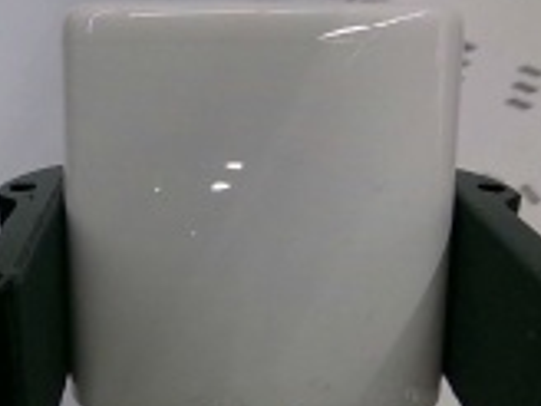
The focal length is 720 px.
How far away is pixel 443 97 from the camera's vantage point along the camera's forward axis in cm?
9.1

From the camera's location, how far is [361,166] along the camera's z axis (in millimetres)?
90

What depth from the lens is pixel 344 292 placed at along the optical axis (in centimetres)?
9.2

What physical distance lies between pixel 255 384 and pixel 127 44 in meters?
0.046

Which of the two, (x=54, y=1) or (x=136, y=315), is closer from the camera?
(x=136, y=315)

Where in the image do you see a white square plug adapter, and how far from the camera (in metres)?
(252, 206), 0.089 metres

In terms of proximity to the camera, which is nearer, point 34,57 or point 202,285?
point 202,285

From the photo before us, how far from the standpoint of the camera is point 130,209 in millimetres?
88

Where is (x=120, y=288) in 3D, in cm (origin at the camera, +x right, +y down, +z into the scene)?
(-1.9, 1.1, 8.9)

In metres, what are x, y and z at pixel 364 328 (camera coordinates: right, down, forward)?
(0.012, 0.016, 0.093)

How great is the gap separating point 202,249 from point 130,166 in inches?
0.54

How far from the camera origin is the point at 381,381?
9.5 centimetres

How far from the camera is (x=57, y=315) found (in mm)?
87

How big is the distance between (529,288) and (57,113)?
239mm

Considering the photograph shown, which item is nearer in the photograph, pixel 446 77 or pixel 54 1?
pixel 446 77

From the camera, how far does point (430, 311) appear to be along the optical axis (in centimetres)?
9.4

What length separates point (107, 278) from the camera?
0.089m

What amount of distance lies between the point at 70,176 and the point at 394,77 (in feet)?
0.137
